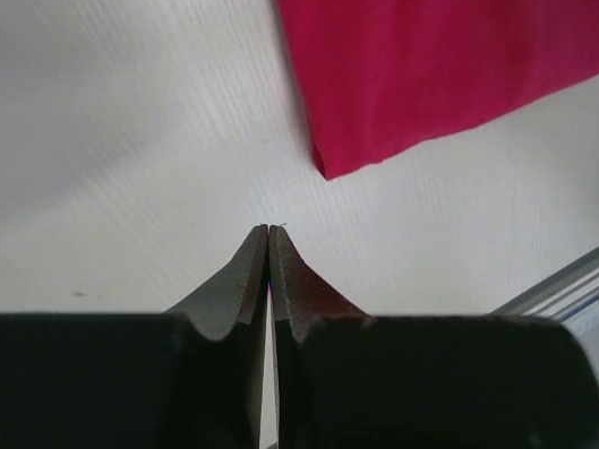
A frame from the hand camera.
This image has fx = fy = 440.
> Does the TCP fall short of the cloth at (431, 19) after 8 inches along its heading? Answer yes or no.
No.
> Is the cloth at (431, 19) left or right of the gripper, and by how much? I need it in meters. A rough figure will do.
right 0.08
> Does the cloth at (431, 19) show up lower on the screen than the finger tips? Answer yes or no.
No.
